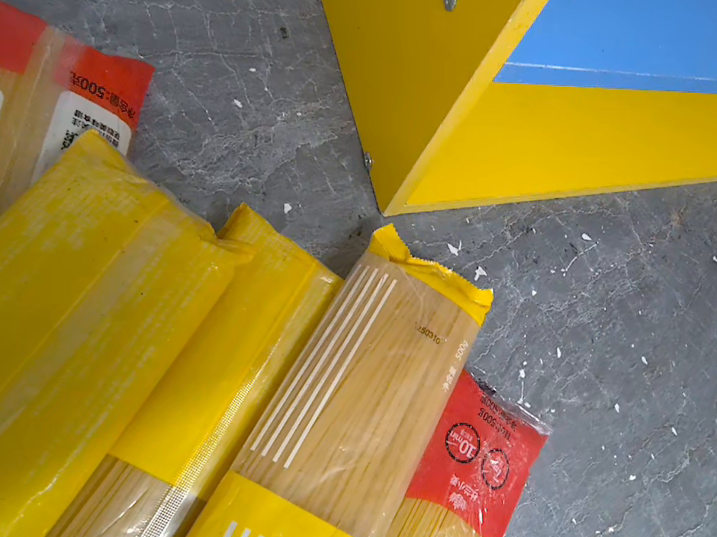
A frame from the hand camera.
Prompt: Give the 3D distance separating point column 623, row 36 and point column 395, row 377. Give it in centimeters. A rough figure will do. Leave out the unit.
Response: 21

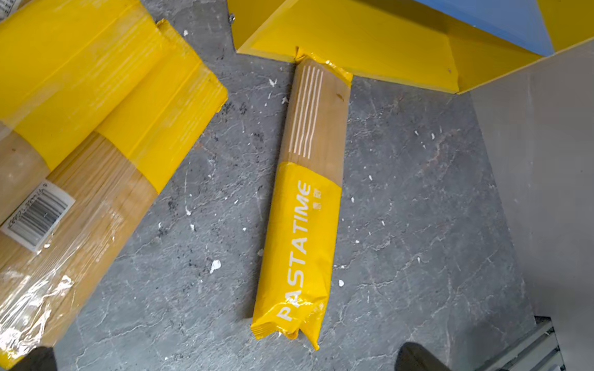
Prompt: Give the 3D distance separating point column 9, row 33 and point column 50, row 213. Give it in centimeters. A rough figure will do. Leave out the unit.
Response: 11

